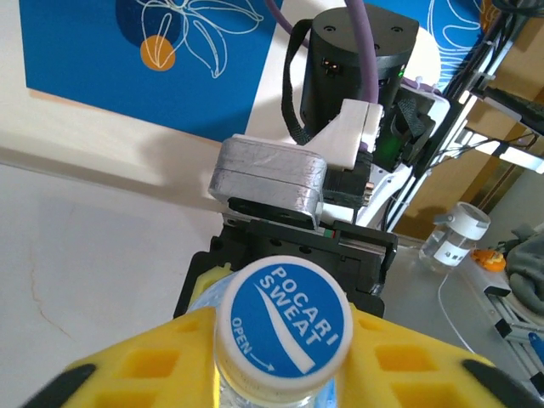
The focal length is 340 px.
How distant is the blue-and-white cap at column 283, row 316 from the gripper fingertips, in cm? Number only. 2.6
